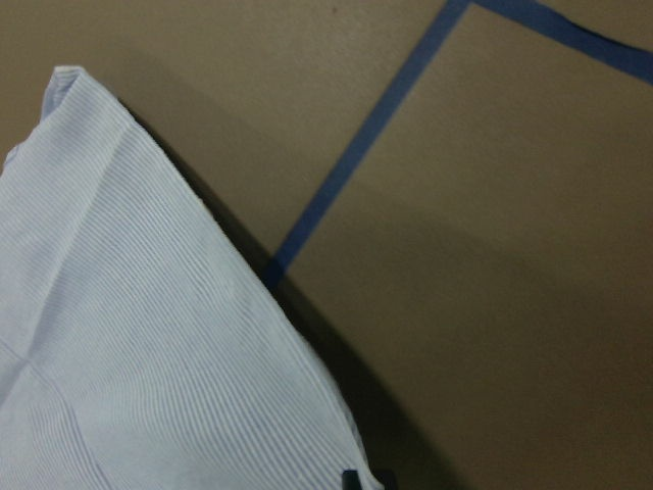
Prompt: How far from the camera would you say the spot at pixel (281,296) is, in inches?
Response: 8.6 in.

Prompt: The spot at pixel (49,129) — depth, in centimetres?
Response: 29.8 cm.

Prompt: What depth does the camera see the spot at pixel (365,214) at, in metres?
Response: 0.205 m.

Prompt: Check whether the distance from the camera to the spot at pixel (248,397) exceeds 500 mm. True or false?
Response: False.

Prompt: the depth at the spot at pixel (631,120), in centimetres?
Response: 16.4 cm.

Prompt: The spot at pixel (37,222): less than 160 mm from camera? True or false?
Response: False.

